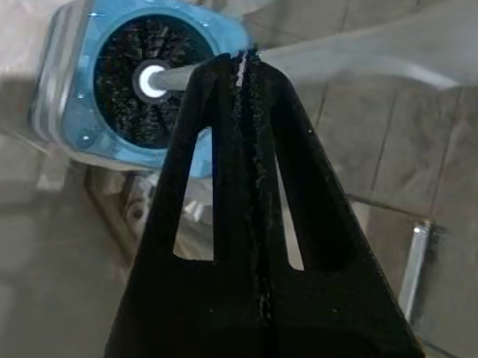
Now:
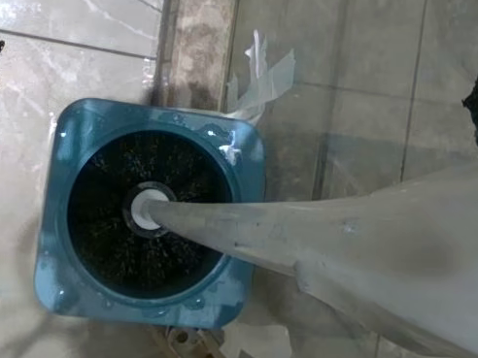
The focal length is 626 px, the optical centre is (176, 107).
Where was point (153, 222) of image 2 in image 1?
[160, 89]
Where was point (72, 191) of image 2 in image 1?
[99, 53]
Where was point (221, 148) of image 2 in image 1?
[216, 38]
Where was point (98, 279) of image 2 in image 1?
[111, 129]
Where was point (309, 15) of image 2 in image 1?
out of view
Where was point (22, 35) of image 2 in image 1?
out of view
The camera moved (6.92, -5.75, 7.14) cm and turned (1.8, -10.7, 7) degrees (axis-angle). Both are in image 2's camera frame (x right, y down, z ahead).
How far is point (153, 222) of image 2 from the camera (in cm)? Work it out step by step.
In image 1: (160, 89)
Lens distortion: small
Corrected for the turn = (160, 89) rotated by (-1.8, 10.7, -7) degrees = (277, 103)
Shift in x = 277 - 153 = 124 px
Pixels from centre = 277 - 176 = 101 px
Depth = (focal length * move right - pixels from centre * move ahead) / shift = (626 * 6.92 - 101 * 7.14) / 124 = (4331.92 - 721.14) / 124 = 3610.78 / 124 = 29.1 cm
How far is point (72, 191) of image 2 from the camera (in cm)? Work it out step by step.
In image 1: (99, 53)
Lens distortion: small
Corrected for the turn = (99, 53) rotated by (-1.8, 10.7, -7) degrees = (211, 76)
Shift in x = 211 - 72 = 139 px
Pixels from centre = 211 - 176 = 35 px
Depth = (focal length * move right - pixels from centre * move ahead) / shift = (626 * 6.92 - 35 * 7.14) / 139 = (4331.92 - 249.9) / 139 = 4082.02 / 139 = 29.4 cm
